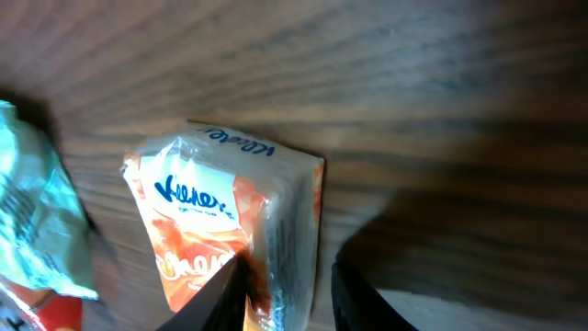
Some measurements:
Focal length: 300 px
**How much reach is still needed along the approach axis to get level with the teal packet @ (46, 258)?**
Close to 60 mm.

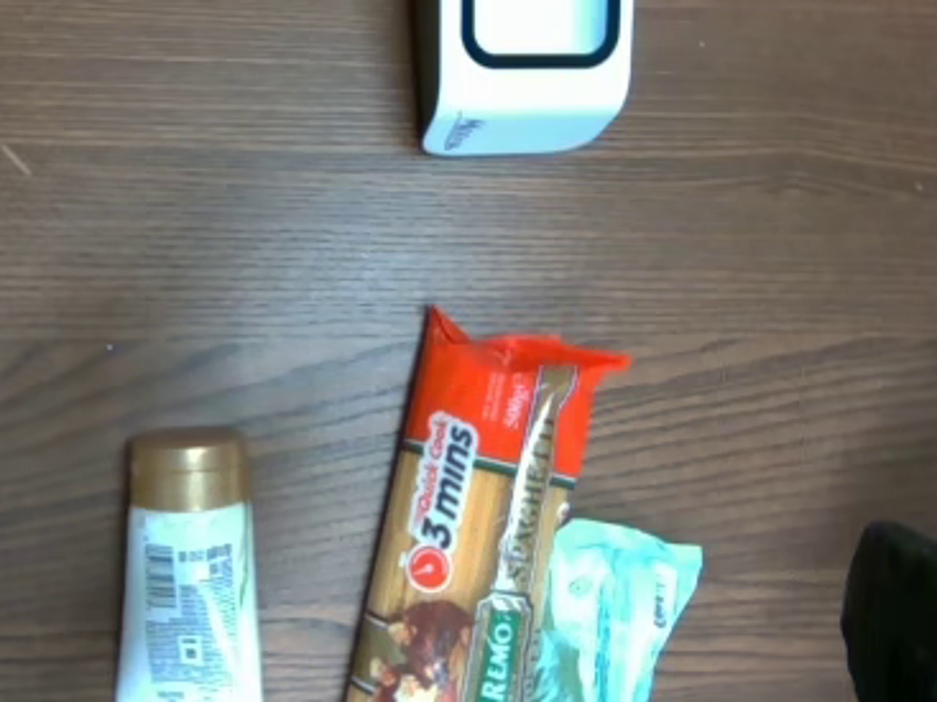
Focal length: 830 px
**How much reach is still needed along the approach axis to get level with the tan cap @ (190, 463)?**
Close to 197 mm.

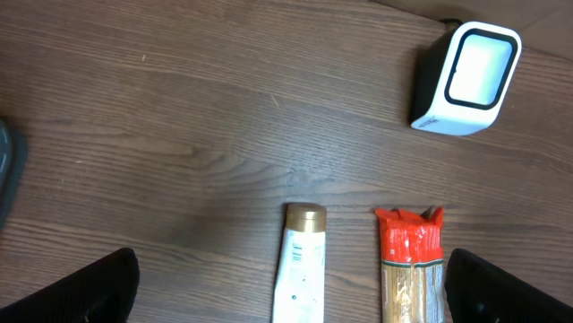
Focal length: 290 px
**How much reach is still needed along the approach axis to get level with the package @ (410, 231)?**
Close to 218 mm.

